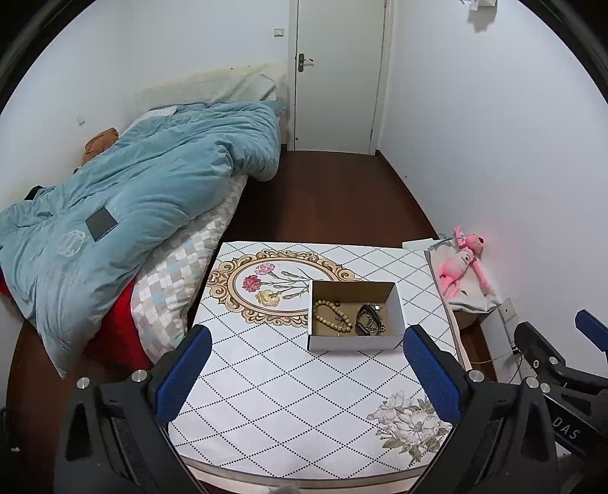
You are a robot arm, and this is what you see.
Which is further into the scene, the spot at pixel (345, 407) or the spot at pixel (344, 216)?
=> the spot at pixel (344, 216)
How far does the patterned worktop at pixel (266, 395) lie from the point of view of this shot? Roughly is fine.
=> 35cm
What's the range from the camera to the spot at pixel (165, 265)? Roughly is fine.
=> 50cm
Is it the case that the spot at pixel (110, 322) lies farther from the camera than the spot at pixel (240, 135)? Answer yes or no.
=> no
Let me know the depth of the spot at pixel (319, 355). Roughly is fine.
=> 41cm
